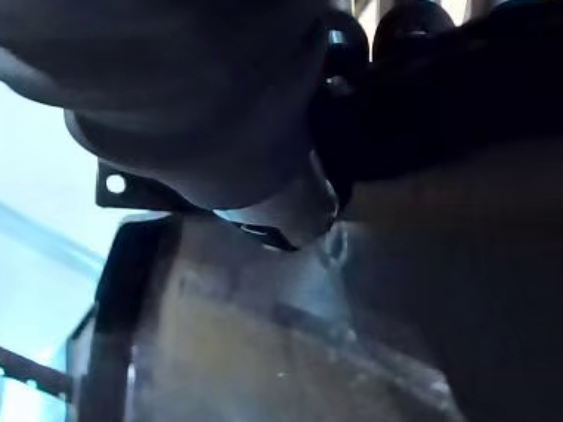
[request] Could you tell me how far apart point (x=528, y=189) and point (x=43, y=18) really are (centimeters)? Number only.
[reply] 9.1
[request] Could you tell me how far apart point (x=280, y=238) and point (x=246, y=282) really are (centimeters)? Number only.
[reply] 5.6
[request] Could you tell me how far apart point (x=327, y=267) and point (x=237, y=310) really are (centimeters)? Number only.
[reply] 4.2
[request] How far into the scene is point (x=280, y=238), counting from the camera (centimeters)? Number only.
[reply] 10.5
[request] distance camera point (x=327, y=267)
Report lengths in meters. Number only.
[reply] 0.131
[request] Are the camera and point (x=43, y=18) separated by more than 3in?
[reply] No.
